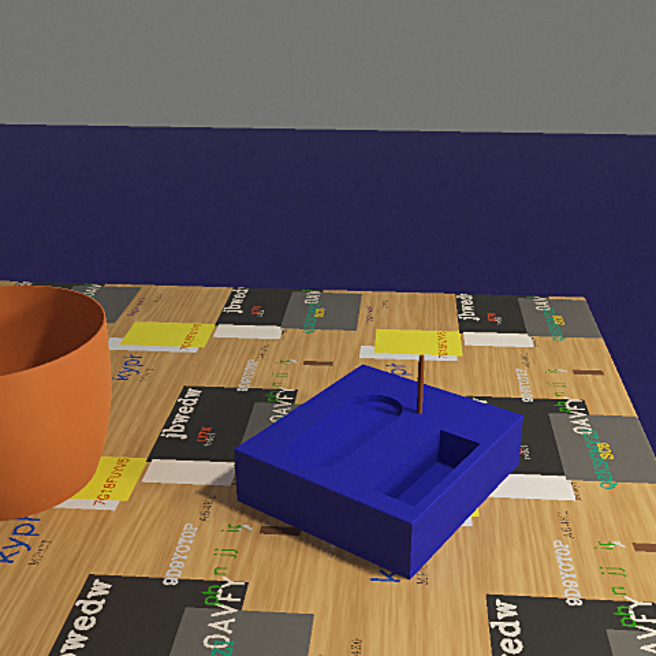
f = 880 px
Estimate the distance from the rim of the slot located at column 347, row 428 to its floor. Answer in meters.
0.006 m
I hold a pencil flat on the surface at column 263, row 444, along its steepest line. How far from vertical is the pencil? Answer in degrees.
90°
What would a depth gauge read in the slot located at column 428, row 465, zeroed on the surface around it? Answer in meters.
0.026 m
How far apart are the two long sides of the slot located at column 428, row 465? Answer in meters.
0.032 m
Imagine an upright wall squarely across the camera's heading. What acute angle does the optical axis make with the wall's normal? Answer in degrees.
25°
